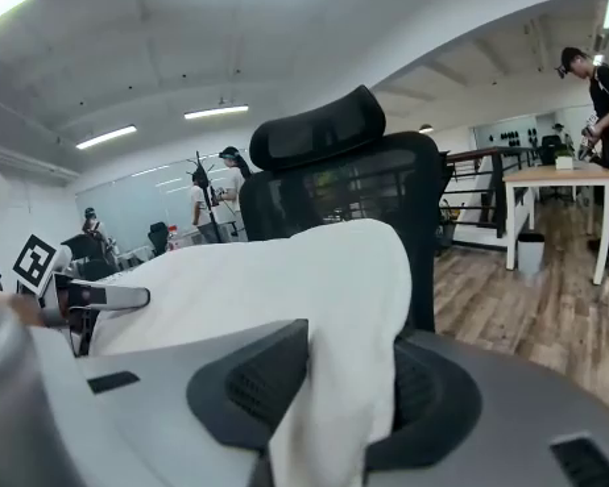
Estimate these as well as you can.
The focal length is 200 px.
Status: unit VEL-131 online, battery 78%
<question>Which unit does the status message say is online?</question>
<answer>Unit VEL-131</answer>
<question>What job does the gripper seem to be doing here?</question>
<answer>It seems to be handling a piece of white cloth, though the exact goal isn't clear.</answer>
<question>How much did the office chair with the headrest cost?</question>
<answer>The photo can't show what the chair cost.</answer>
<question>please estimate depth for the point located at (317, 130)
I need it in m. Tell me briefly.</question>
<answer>Looks like 0.45 m.</answer>
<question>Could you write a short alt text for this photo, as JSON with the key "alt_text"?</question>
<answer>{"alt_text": "Wrist-level view of a white cloth in front of a black mesh office chair, with people working in a bright room behind"}</answer>
